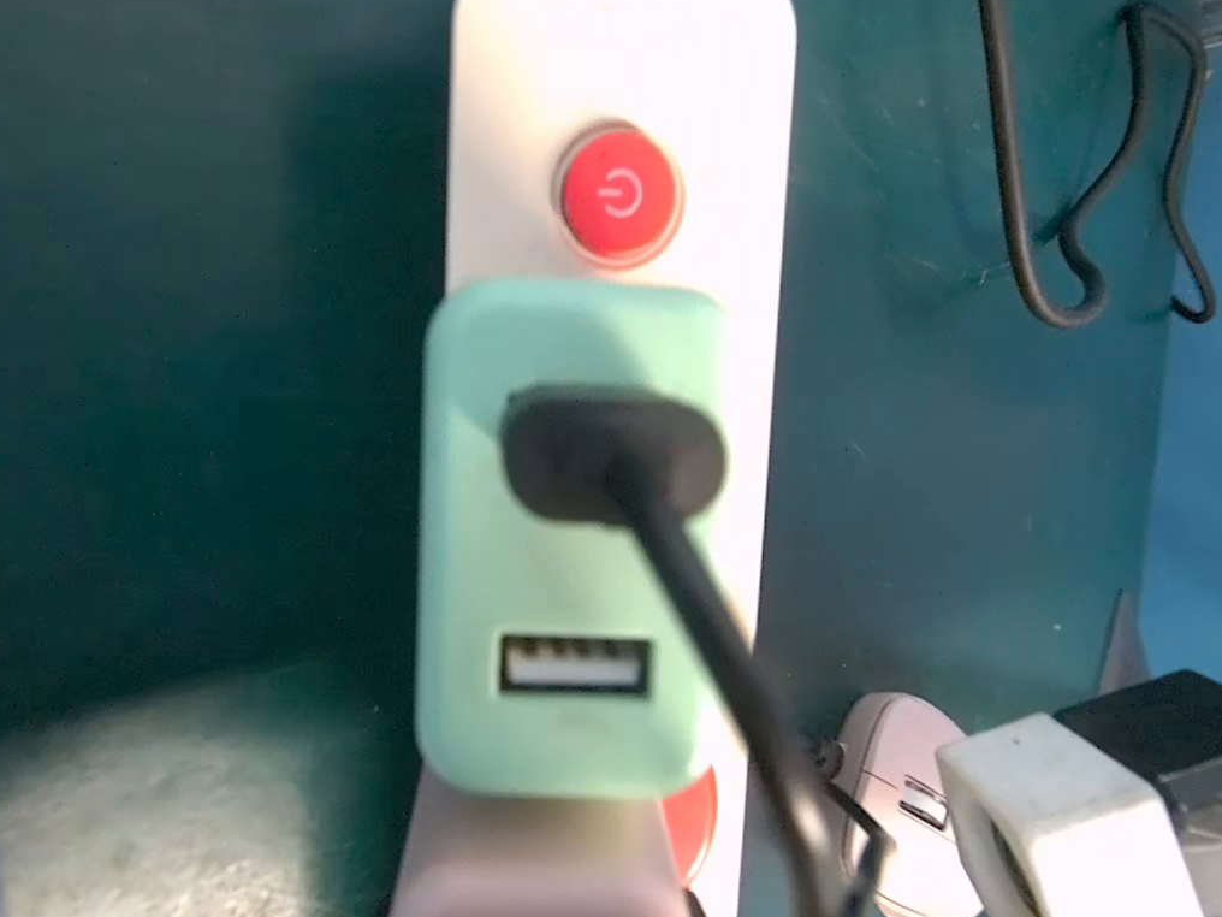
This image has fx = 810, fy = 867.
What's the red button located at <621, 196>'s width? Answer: 1.5 cm
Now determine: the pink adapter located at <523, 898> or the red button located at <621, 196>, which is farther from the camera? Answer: The red button
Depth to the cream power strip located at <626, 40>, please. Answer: 9.5 cm
